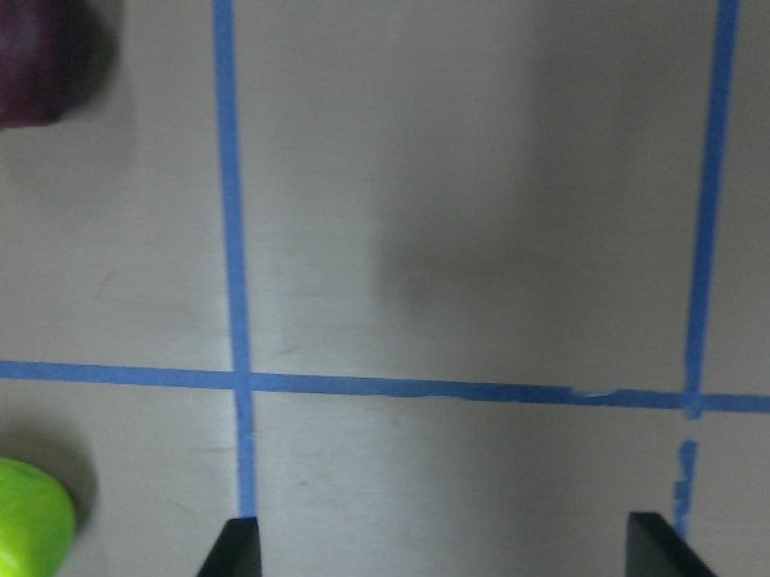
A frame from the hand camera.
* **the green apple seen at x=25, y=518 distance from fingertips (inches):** 9.6
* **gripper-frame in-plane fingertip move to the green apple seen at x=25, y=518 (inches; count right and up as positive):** -7.8, -2.4
